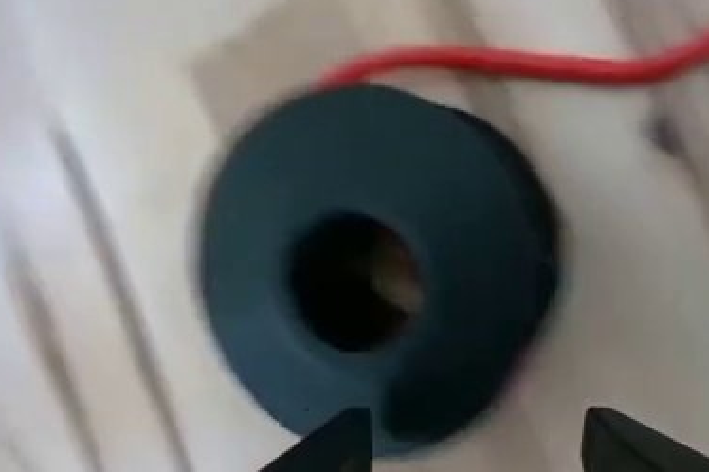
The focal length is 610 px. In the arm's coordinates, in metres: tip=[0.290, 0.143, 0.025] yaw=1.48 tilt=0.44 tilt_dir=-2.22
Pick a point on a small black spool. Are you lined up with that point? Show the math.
Small black spool: pixel (378, 254)
Going straight down, the gripper lands at: (494, 420)
Offset right in the picture ≈ -0.033 m
Offset up in the picture ≈ 0.030 m
Picture right, in the arm's axes = (cos(yaw), sin(yaw)) = (cos(1.48), sin(1.48)) = (0.091, 0.996)
Picture up, in the arm's axes = (-sin(yaw), cos(yaw)) = (-0.996, 0.091)
Move = offset right × picture right + offset up × picture up = -0.033 × (0.091, 0.996) + 0.030 × (-0.996, 0.091) = (-0.033, -0.030) m
Target = tip + move = (0.290, 0.143) + (-0.033, -0.030) = (0.257, 0.113) m
Length of the move = √((-0.033)² + (-0.030)²) = 0.045 m
Lined up (within 0.02 m)? 0.045 ≥ 0.02, so no
